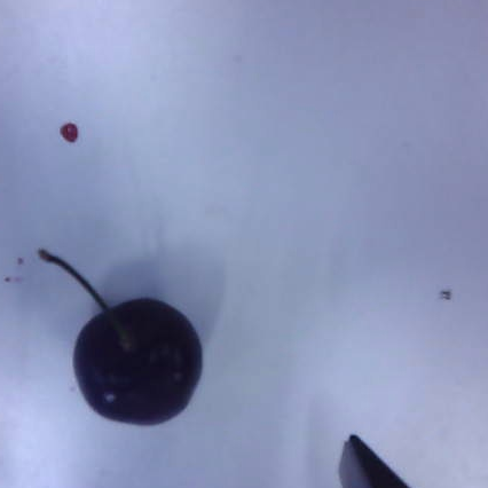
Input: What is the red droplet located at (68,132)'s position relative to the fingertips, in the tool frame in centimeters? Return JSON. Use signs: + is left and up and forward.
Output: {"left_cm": 2.4, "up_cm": 3.6, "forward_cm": 6.2}
